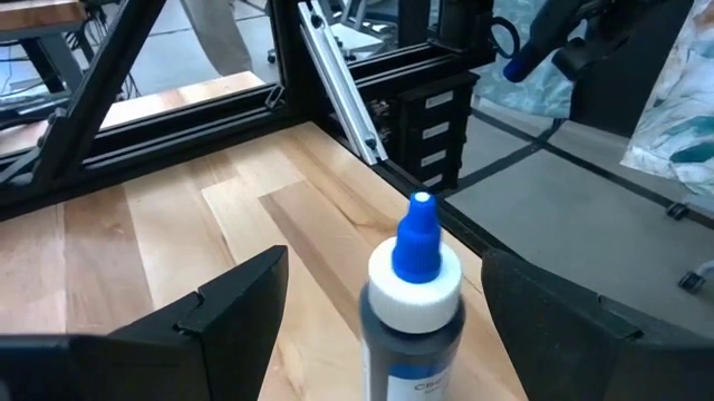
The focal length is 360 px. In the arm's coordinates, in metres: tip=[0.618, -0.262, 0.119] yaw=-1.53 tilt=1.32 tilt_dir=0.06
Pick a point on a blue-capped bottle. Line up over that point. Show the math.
Blue-capped bottle: at (413, 315)
Spot straight below the gripper: (393, 266)
Offset right in the picture ≈ 0.004 m
Offset up in the picture ≈ -0.016 m
Picture right, in the arm's axes = (cos(yaw), sin(yaw)) = (cos(-1.53), sin(-1.53)) = (0.041, -0.999)
Picture up, in the arm's axes = (-sin(yaw), cos(yaw)) = (0.999, 0.041)
Move = offset right × picture right + offset up × picture up = 0.004 × (0.041, -0.999) + (-0.016) × (0.999, 0.041) = (-0.016, -0.005) m
Target = tip + move = (0.618, -0.262) + (-0.016, -0.005) = (0.602, -0.267) m
Distance to move = √((-0.016)² + (-0.005)²) = 0.017 m
Already lined up (within 0.02 m)? 0.017 < 0.02, so yes
